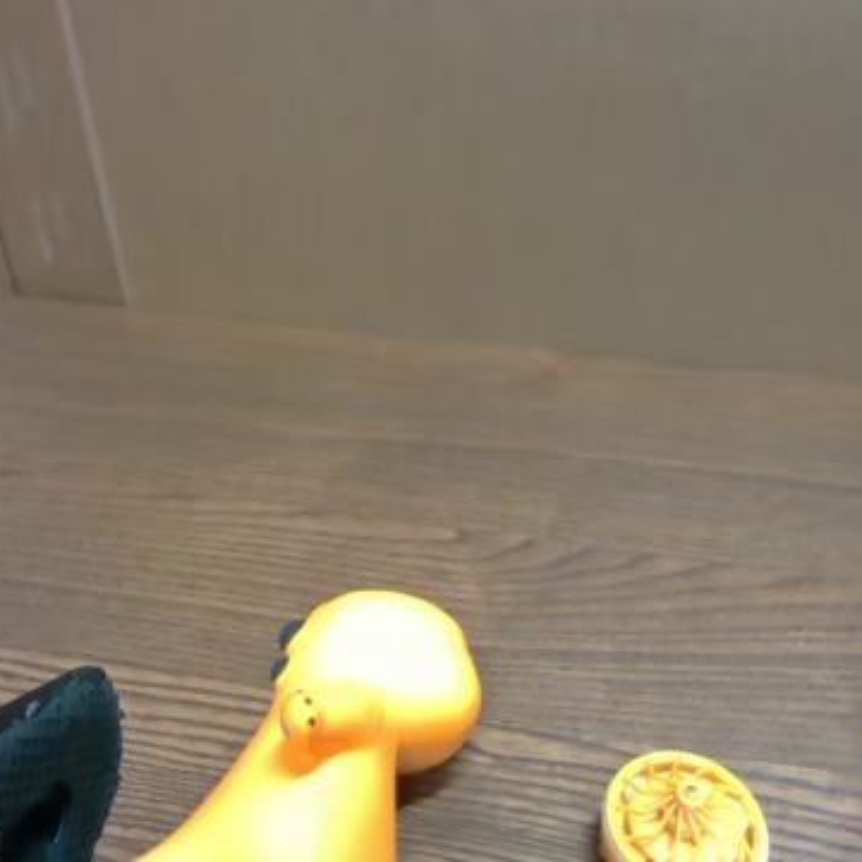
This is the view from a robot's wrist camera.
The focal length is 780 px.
gap fingertips the orange toy at (x=374, y=705): 15 centimeters
TCP to the yellow disc at (x=678, y=805) along tool axis: 10 centimeters
pre-approach fingertip alignment for the yellow disc at (x=678, y=805): right: 6 centimeters and down: 14 centimeters
